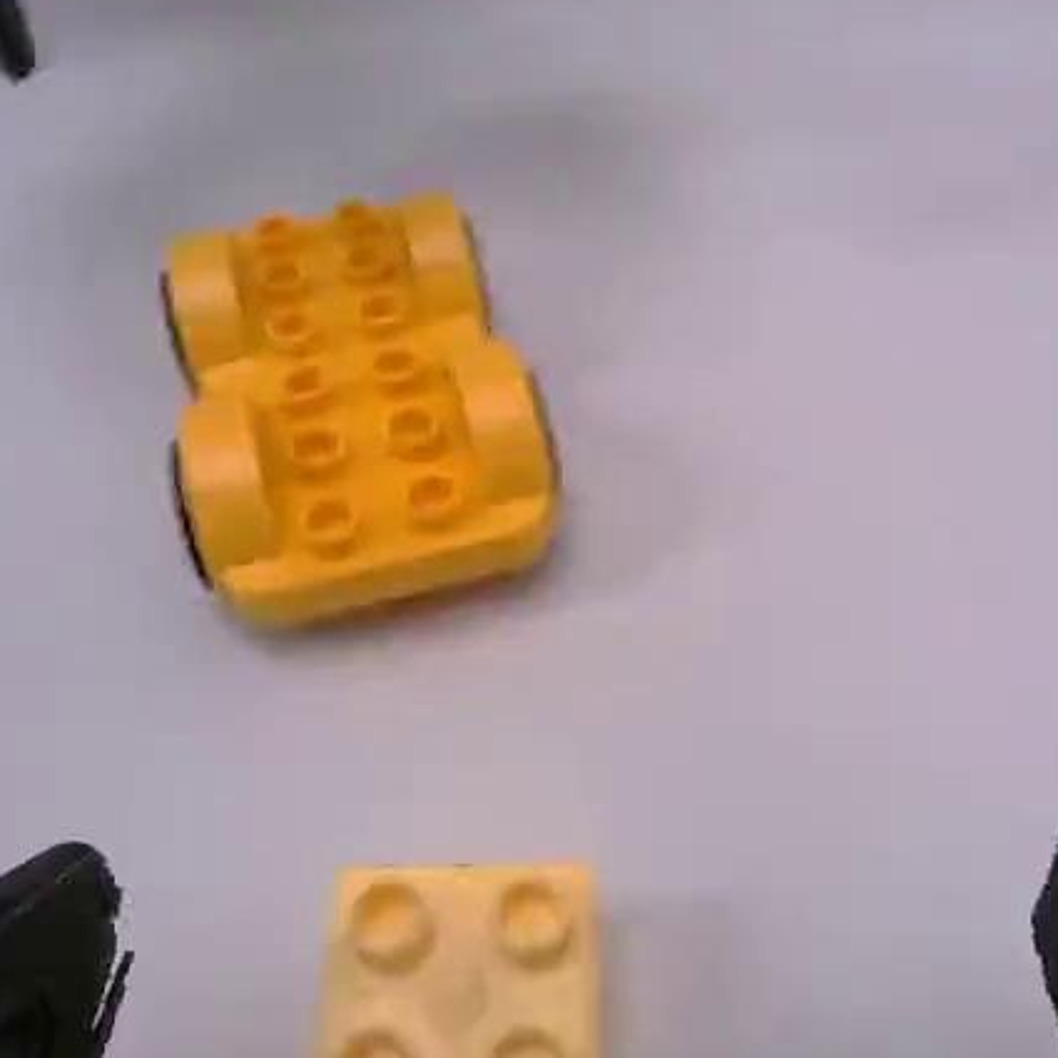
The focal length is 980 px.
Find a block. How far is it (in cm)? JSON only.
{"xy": [459, 967], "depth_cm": 11.2}
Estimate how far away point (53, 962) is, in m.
0.09
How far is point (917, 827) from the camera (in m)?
0.14
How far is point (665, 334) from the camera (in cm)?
21.4
